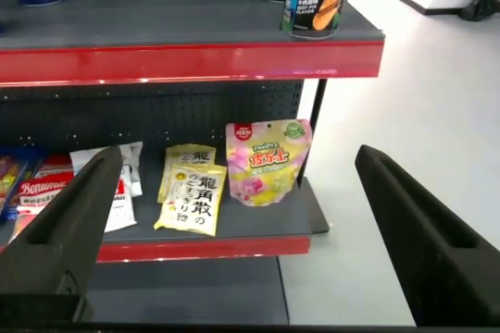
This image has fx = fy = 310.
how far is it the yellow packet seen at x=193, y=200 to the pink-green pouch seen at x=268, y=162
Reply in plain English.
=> It's about 18.5 centimetres.
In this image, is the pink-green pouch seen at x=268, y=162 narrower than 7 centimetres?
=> no
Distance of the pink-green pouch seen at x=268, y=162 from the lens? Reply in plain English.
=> Somewhere near 61.6 centimetres.
